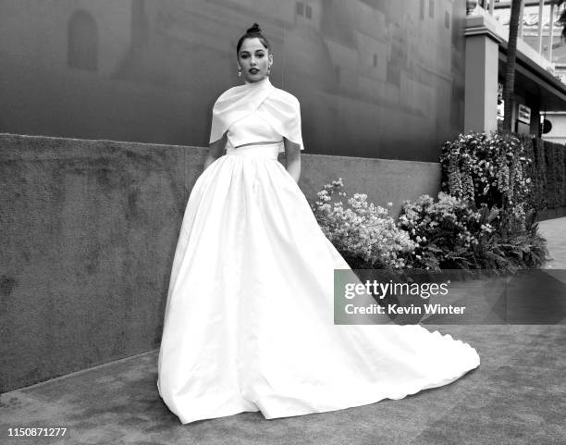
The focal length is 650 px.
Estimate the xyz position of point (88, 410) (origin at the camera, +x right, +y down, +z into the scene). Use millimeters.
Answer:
(-1023, 987, 3402)

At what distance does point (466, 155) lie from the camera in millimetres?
9930

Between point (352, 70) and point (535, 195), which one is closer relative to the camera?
point (352, 70)

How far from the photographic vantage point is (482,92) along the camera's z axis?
36.3ft

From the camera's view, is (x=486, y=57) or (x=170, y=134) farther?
(x=486, y=57)

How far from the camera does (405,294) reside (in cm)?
605

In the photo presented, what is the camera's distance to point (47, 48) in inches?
155

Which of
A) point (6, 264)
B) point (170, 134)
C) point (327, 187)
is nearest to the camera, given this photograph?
point (6, 264)

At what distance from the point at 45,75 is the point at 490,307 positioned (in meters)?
4.53

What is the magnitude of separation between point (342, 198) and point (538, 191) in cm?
1118

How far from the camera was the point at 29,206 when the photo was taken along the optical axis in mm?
3721

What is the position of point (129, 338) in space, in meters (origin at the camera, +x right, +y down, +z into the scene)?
(-1.06, 0.80, 4.46)

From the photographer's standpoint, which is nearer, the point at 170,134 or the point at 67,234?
the point at 67,234

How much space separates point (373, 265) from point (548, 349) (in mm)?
1769

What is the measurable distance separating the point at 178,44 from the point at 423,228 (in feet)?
14.4

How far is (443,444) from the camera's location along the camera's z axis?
2.94m

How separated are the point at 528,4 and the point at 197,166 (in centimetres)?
2472

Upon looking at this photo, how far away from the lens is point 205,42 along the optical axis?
5.21m

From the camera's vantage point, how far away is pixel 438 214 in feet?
27.5

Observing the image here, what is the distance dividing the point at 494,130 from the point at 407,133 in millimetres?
2514

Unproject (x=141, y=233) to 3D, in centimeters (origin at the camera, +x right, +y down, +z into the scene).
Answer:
(-99, 8, 449)

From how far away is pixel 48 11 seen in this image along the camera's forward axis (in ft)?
12.9

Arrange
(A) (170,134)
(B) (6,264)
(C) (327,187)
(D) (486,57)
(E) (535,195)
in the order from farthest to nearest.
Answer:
(E) (535,195) > (D) (486,57) > (C) (327,187) > (A) (170,134) > (B) (6,264)
